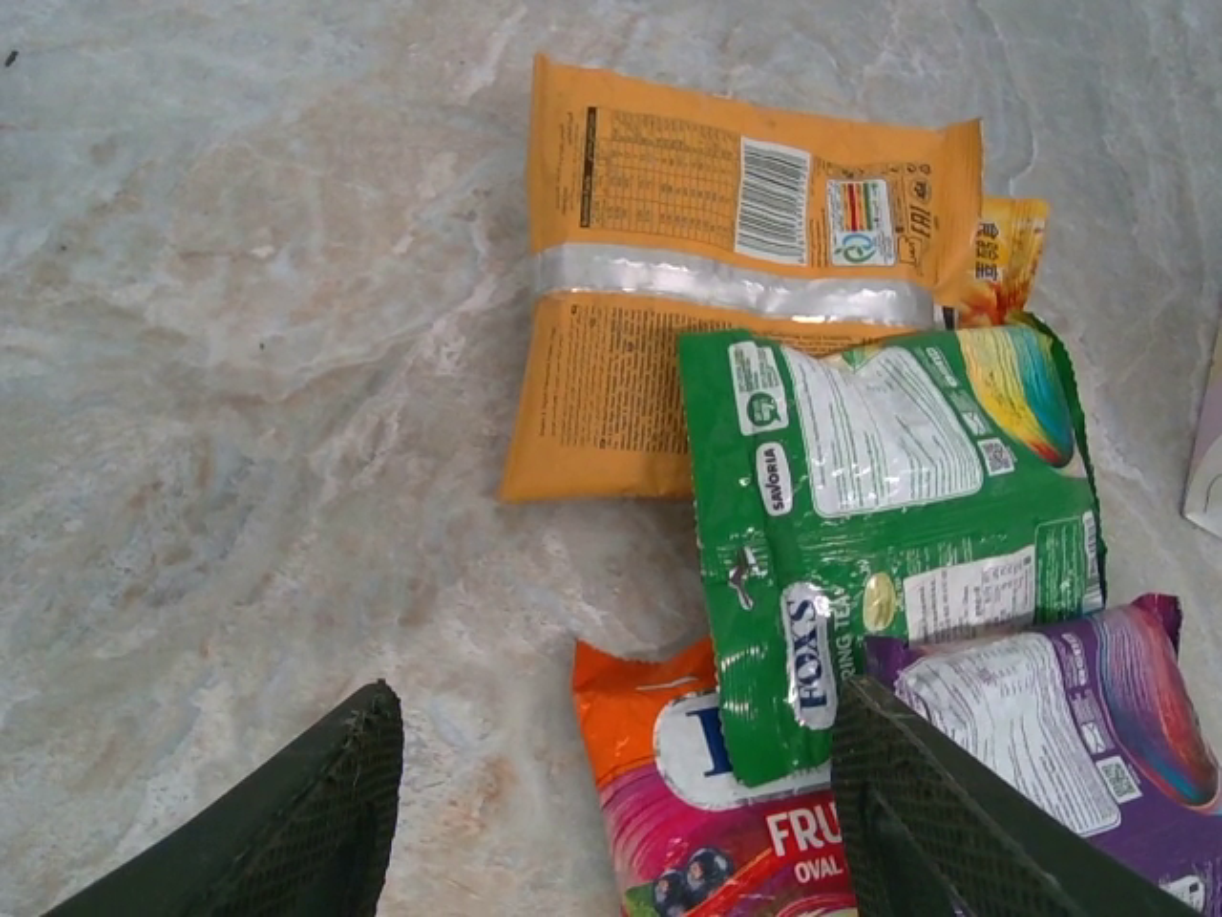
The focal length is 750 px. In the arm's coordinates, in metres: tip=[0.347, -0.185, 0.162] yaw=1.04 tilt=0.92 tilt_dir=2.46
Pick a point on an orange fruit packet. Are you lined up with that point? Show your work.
Orange fruit packet: at (697, 803)
Where the gripper would land, going straight down: (523, 770)
Offset right in the picture ≈ 0.048 m
Offset up in the picture ≈ -0.010 m
Picture right, in the arm's axes = (cos(yaw), sin(yaw)) = (cos(1.04), sin(1.04)) = (0.506, 0.862)
Picture up, in the arm's axes = (-sin(yaw), cos(yaw)) = (-0.862, 0.506)
Move = offset right * picture right + offset up * picture up = 0.048 * (0.506, 0.862) + (-0.010) * (-0.862, 0.506) = (0.033, 0.036) m
New position = tip + move = (0.347, -0.185) + (0.033, 0.036) = (0.380, -0.149) m
Length of the move = sqrt(0.033^2 + 0.036^2) = 0.049 m
Lined up (within 0.02 m)? 0.049 >= 0.02, so no
